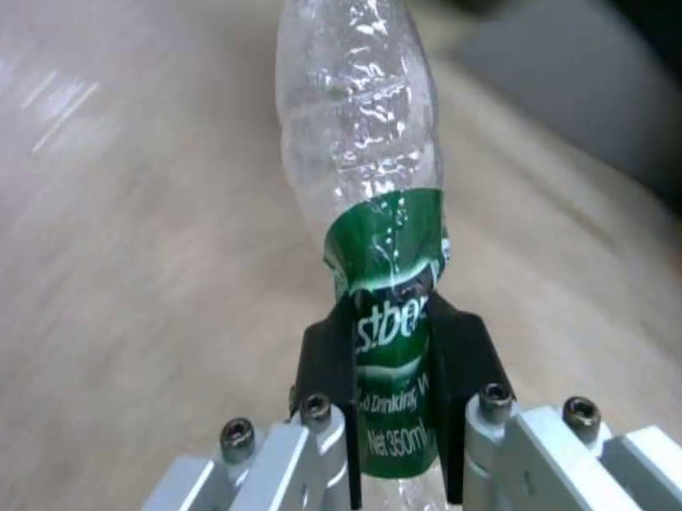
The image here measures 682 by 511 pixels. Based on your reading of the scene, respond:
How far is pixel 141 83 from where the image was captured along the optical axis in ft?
1.384

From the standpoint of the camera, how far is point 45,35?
1.301 feet

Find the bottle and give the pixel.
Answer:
(363, 138)

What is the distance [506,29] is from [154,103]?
0.607m

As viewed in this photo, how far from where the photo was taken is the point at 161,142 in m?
0.393

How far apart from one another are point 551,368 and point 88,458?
0.475m

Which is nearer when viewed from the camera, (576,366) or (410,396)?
(410,396)

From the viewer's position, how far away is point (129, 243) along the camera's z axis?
1.065 ft

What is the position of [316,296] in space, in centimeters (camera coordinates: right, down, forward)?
(-2.2, 2.8, 38.2)

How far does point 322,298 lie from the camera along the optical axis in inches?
15.09

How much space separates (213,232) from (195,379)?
110mm

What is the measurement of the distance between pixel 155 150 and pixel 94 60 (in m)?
0.100

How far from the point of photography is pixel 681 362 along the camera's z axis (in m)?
0.666

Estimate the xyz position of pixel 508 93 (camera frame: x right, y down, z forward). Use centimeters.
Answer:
(33.1, -24.1, 81.1)

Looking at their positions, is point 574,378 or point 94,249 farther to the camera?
point 574,378

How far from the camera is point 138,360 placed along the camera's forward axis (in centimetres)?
28.2

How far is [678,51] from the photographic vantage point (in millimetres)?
731

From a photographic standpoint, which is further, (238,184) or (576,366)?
(576,366)
